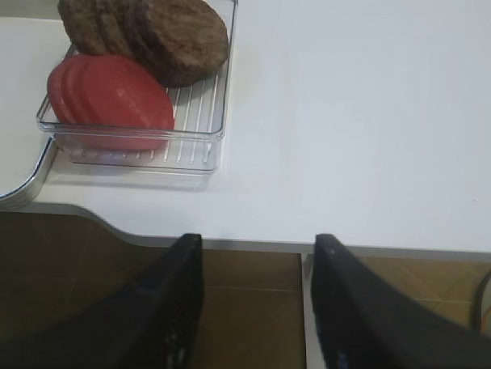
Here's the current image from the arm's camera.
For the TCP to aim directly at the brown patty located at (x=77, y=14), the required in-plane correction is 0.150 m to the left and 0.076 m up.
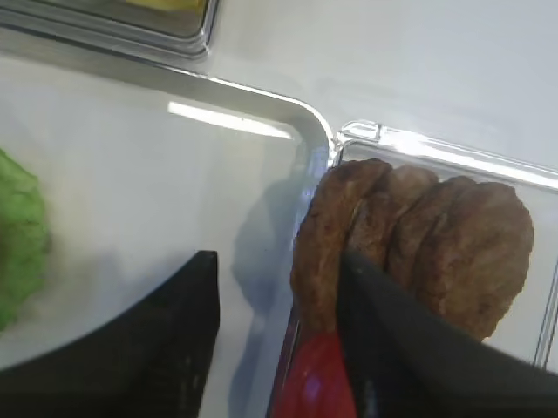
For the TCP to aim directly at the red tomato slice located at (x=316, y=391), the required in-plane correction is 0.018 m to the right and 0.094 m down.
